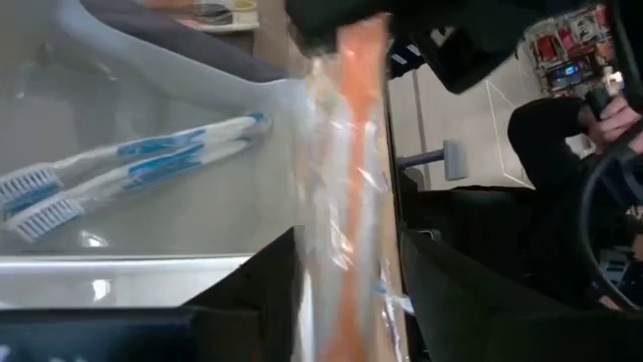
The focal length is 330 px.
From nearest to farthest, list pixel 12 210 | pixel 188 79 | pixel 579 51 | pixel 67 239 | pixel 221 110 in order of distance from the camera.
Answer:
pixel 12 210 → pixel 67 239 → pixel 188 79 → pixel 221 110 → pixel 579 51

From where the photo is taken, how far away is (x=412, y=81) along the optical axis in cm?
208.2

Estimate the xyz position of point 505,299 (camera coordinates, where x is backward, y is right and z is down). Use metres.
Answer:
(-0.061, 0.034, 0.022)

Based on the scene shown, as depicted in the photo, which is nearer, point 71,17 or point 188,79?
point 71,17

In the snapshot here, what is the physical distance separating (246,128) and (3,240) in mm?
165

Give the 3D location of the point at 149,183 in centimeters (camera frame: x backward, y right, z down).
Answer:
(-23.5, -12.7, 0.0)

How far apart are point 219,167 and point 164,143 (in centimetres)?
6.1

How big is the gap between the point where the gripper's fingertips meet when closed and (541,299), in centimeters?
5.7

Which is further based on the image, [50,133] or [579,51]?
[579,51]

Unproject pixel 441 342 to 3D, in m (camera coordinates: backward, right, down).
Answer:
(-0.079, 0.029, 0.038)

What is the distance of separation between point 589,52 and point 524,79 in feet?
2.072

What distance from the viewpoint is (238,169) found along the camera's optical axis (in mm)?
292

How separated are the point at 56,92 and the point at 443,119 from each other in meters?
2.299

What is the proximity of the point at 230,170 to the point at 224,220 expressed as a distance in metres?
0.045

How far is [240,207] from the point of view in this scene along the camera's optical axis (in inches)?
11.29

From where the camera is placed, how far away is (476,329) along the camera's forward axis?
64mm

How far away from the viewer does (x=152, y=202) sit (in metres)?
0.237

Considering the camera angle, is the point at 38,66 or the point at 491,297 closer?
the point at 491,297

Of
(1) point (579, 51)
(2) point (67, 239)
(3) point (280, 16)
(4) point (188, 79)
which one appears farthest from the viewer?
(1) point (579, 51)

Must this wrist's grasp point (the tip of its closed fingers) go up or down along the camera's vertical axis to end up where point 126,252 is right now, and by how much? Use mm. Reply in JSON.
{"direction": "down", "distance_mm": 27}

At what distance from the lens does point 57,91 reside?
21.1 centimetres

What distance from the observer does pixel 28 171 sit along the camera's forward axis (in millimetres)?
172

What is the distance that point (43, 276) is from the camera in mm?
153

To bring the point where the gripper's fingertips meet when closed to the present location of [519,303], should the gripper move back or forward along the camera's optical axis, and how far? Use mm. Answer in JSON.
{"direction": "back", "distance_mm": 50}

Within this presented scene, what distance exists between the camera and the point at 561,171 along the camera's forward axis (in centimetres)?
45.1

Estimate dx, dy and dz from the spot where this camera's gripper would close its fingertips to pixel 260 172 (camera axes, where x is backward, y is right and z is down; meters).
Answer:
(-0.189, -0.068, -0.030)

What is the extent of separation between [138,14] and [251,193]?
15.7 centimetres
